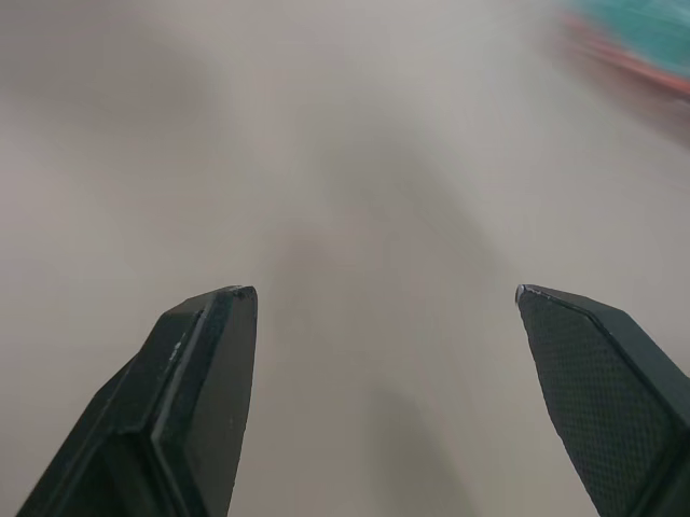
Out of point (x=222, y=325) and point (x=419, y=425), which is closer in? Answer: point (x=222, y=325)
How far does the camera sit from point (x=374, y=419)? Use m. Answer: 0.118 m
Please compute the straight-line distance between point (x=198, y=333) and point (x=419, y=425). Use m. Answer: 0.075 m
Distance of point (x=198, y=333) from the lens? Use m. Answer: 0.068 m
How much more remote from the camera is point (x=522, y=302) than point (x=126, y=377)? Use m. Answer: 0.039 m
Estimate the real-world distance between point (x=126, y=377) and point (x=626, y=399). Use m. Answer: 0.074 m
